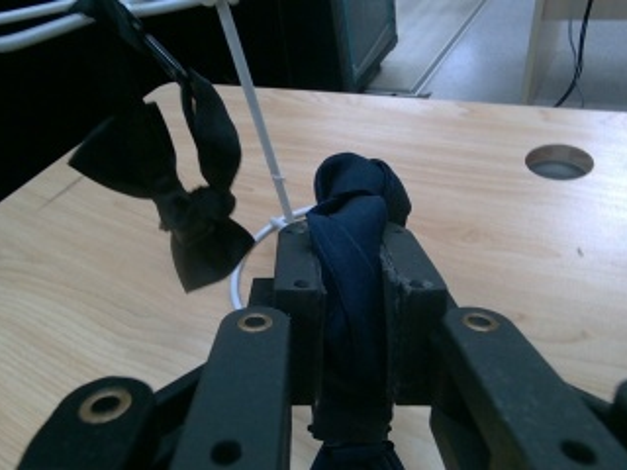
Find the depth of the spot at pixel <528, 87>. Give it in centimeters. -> 142.5 cm
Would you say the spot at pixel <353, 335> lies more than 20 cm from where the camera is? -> no
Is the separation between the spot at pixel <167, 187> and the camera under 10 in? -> yes
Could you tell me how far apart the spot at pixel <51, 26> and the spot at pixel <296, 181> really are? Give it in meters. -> 0.275 m
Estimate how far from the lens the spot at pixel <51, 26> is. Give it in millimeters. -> 137 mm
